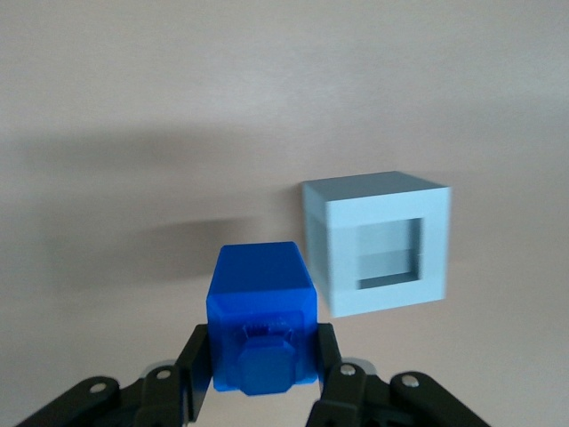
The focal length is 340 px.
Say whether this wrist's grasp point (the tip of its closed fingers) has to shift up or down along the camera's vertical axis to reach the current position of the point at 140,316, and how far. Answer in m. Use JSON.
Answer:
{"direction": "down", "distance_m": 0.040}

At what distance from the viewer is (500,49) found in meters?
0.303

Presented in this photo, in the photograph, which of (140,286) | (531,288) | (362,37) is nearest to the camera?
(362,37)

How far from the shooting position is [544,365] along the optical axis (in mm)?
414

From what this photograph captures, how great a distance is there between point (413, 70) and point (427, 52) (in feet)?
0.062

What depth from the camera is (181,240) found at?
11.77 inches

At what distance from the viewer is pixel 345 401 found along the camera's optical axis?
0.090 meters

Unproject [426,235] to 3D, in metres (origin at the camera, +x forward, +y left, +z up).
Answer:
(0.250, -0.101, -0.016)

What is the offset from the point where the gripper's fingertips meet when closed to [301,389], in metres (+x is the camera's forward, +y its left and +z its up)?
(0.209, -0.024, -0.134)

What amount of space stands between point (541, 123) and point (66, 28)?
41.6 cm

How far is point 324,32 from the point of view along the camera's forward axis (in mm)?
274

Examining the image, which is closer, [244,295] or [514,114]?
[244,295]

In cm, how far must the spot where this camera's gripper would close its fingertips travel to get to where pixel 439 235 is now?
15.9

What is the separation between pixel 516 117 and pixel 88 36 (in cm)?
37.3

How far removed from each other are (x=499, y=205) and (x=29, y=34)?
427 millimetres

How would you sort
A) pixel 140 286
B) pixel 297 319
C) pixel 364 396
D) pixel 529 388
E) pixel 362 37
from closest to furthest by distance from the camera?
pixel 364 396
pixel 297 319
pixel 362 37
pixel 140 286
pixel 529 388

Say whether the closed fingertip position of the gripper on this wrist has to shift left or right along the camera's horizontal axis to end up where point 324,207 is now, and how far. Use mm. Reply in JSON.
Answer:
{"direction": "right", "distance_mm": 35}

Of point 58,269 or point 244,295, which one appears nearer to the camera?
point 244,295

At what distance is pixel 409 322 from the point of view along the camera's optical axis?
363 mm

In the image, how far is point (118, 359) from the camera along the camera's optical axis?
31.8 cm

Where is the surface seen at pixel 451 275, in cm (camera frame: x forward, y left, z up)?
(35.7, -17.0, -6.4)

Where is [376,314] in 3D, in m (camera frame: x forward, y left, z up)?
(0.354, -0.091, -0.104)

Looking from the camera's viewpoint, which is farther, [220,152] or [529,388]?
[529,388]

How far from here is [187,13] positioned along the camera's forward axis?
0.836ft

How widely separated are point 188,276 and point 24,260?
133 mm

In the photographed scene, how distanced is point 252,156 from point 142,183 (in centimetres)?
9.3

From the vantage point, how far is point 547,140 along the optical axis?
1.096ft
